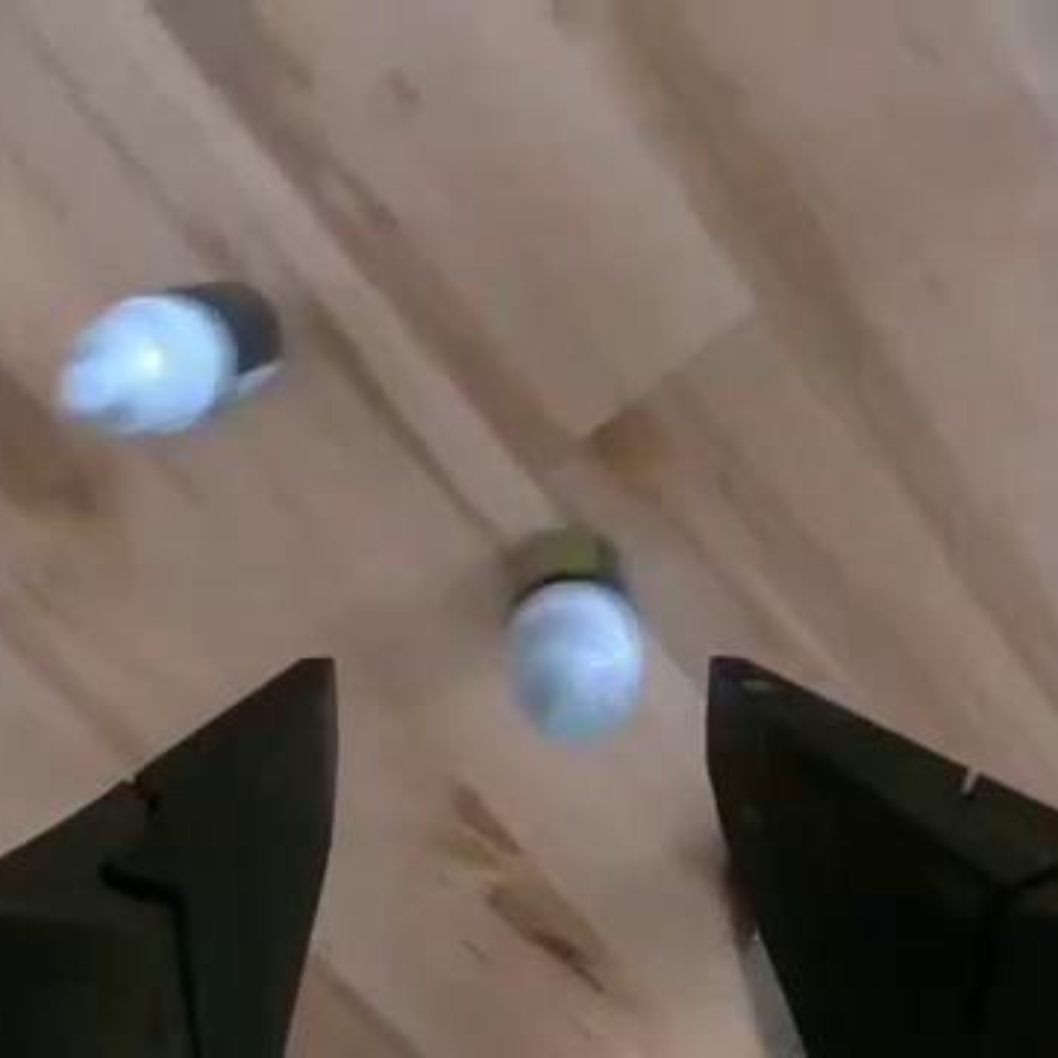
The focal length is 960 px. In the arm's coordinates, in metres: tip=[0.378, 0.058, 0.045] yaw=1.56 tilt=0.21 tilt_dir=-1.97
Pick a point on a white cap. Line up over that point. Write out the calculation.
White cap: at (574, 636)
Where the gripper would land: (547, 636)
Offset right in the image ≈ 0.004 m
Offset up in the image ≈ 0.000 m
Image right, in the arm's axes = (cos(yaw), sin(yaw)) = (cos(1.56), sin(1.56)) = (0.011, 1.000)
Image up, in the arm's axes = (-sin(yaw), cos(yaw)) = (-1.000, 0.011)
Move = offset right · image right + offset up · image up = 0.004 · (0.011, 1.000) + 0.000 · (-1.000, 0.011) = (0.000, 0.004) m
New position = tip + move = (0.378, 0.058) + (0.000, 0.004) = (0.378, 0.062) m
Distance to move = √(0.000² + 0.004²) = 0.004 m
Lined up before moving (within 0.02 m)? 0.004 < 0.02, so yes
